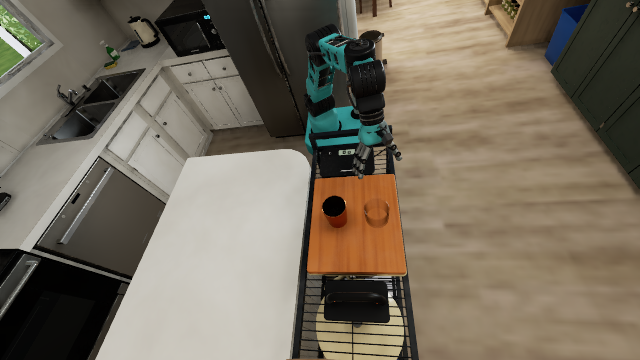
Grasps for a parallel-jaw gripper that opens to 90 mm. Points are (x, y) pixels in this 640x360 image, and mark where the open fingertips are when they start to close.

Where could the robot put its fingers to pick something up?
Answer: [[323, 225], [351, 214]]

